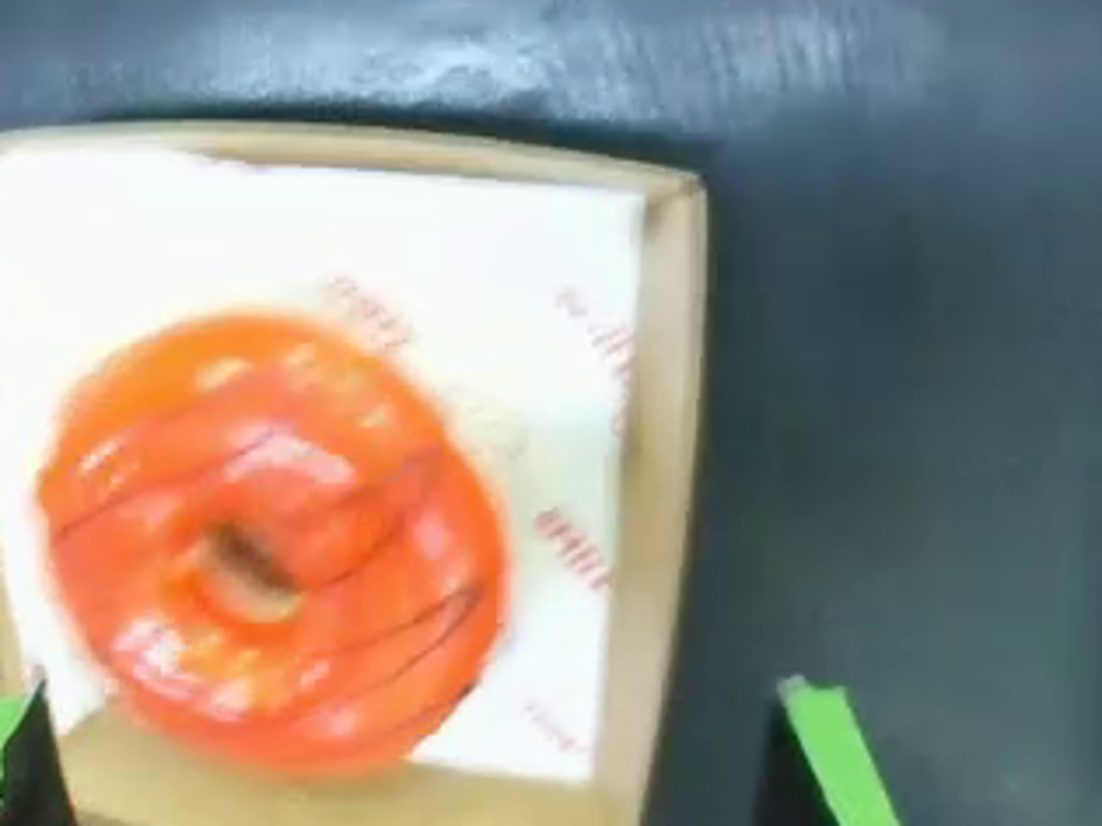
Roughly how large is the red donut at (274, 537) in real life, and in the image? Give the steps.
Real size ≈ 9.0 cm
Opposite edges: (129, 348), (414, 747)
Apparent size = sqrt((414 - 129)^2 + (747 - 348)^2) = 490 px
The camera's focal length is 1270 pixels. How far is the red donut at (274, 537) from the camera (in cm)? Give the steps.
Depth = focal length * real size / apparent size = 1270 * 9.0 / 490 = 23.3 cm
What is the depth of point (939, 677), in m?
0.235
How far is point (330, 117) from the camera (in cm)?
23.2
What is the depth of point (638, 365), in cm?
20.2
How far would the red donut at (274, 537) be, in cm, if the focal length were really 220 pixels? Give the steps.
Depth = focal length * real size / apparent size = 220 * 9.0 / 490 = 4.0 cm
